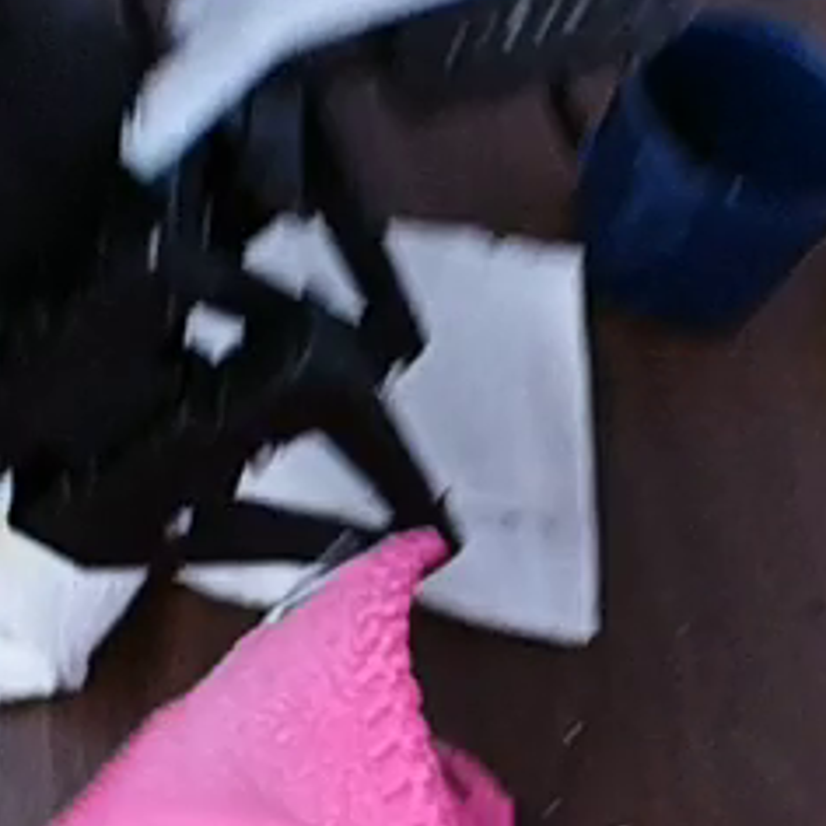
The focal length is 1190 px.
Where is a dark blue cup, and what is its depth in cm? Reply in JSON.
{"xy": [736, 218], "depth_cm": 36.8}
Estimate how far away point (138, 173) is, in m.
0.18
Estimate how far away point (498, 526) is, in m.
0.38
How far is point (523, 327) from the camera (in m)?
0.41
